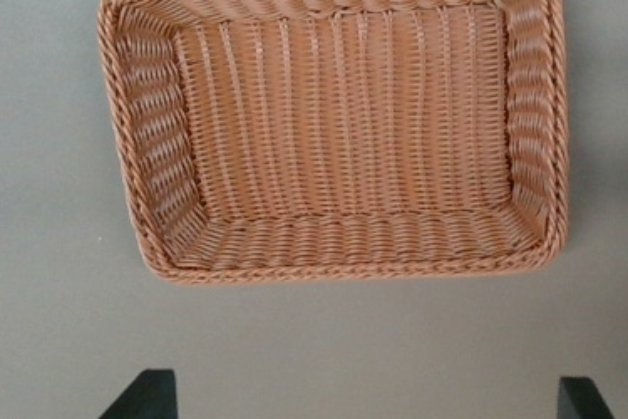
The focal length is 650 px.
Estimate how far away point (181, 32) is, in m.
0.54
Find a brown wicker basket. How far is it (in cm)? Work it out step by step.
Pixel: (327, 118)
Edge pixels: (115, 135), (565, 107)
Span in pixels = sqrt((565 - 115)^2 + (135 - 107)^2) = 451 px
Actual span: about 34.6 cm
Distance from the camera = focal length * actual span / span in pixels = 650 * 34.6 / 451 = 49.9 cm
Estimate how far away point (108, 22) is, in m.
0.48
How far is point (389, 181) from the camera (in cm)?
56.6
